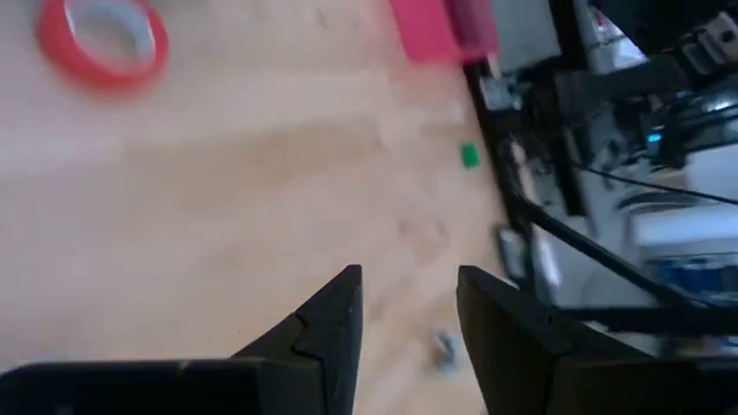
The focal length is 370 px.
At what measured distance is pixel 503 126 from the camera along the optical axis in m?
0.63

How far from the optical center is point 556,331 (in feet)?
0.22

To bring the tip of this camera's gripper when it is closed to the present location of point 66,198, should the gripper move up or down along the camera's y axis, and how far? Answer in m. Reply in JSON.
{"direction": "up", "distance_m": 0.026}

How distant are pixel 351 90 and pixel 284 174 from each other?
5.44 inches

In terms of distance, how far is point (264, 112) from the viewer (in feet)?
1.02

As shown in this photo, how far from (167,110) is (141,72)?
0.113 feet

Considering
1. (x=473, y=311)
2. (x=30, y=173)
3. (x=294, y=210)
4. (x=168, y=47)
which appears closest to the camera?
(x=473, y=311)

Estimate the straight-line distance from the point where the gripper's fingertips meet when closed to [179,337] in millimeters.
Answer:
190

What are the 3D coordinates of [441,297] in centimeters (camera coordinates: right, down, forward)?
(8.5, 10.7, 46.1)

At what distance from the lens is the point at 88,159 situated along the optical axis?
0.21m

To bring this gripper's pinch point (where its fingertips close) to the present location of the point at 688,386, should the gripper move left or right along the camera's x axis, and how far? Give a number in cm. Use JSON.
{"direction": "right", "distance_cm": 2.1}

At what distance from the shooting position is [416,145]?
1.560 feet

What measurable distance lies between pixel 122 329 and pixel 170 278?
0.04 meters

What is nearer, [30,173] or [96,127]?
[30,173]

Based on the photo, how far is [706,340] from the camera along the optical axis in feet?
1.81

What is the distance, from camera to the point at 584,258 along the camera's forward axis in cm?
65.6

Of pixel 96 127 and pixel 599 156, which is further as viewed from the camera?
pixel 599 156

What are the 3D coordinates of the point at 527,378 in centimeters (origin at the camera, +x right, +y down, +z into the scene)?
(2.8, 3.0, 6.7)

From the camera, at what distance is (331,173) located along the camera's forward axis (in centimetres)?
35.6

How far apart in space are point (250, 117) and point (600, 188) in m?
0.96

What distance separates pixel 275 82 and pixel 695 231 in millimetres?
5720

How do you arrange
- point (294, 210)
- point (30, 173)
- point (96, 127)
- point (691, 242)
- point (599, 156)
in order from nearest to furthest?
1. point (30, 173)
2. point (96, 127)
3. point (294, 210)
4. point (599, 156)
5. point (691, 242)

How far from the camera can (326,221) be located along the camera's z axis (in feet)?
1.12

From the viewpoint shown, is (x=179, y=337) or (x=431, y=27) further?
(x=431, y=27)

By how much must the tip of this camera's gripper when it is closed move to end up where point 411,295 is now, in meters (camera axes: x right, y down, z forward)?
(0.034, 0.075, 0.308)

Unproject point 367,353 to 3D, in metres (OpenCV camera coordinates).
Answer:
(-0.004, 0.134, 0.353)

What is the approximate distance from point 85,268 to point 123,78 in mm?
109
